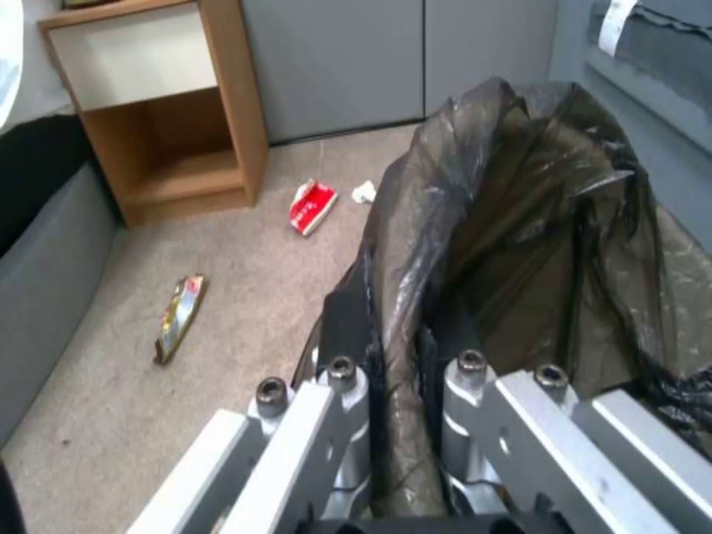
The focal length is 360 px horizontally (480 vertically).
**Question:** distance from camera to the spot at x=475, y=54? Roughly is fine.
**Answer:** 121 centimetres

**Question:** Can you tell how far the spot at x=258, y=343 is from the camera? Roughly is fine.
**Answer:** 77 centimetres

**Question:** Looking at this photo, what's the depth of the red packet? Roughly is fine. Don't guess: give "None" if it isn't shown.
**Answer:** 101 centimetres

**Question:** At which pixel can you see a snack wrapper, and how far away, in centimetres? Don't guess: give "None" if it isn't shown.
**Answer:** x=179, y=318, 81 centimetres

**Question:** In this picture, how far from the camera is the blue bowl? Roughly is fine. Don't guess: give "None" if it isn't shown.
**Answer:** None

